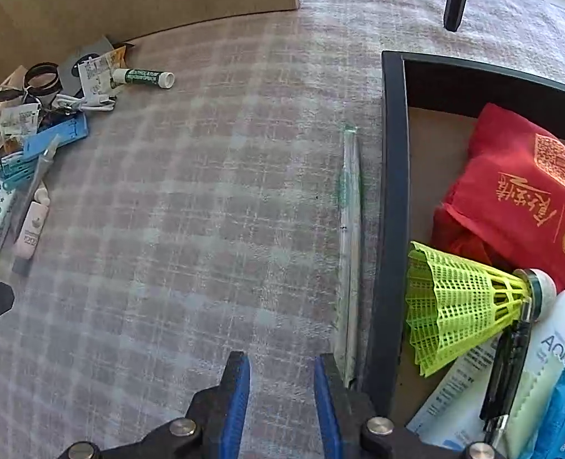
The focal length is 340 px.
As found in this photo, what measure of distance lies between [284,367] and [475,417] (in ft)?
0.363

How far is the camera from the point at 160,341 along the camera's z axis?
20.9cm

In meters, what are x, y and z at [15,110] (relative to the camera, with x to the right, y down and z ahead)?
(-0.290, -0.143, 0.277)

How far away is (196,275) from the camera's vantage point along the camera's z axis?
0.717 ft

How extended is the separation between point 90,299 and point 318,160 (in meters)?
0.200

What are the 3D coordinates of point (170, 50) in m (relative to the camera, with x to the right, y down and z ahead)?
(-0.115, -0.192, 0.311)

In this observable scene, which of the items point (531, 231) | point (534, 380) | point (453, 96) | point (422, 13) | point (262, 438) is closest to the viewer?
point (534, 380)

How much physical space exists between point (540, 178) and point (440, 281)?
0.305 ft

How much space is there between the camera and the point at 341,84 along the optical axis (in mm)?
246

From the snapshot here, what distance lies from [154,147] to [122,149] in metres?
0.036

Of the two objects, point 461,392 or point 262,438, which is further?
point 262,438

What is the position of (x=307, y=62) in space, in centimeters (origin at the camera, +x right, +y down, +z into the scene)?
(2.0, -14.0, 26.2)

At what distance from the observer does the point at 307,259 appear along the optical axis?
20.6cm

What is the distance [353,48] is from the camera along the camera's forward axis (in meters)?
0.257

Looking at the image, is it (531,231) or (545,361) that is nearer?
(545,361)

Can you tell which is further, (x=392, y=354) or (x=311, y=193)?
(x=311, y=193)

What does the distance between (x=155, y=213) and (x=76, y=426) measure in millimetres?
182

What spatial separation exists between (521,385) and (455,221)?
86 millimetres

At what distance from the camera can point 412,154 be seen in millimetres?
212

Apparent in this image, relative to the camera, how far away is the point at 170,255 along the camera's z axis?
0.749ft

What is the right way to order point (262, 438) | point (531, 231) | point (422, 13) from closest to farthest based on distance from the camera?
point (531, 231), point (262, 438), point (422, 13)

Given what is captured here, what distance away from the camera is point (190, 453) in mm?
64

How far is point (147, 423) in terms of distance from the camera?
191 mm
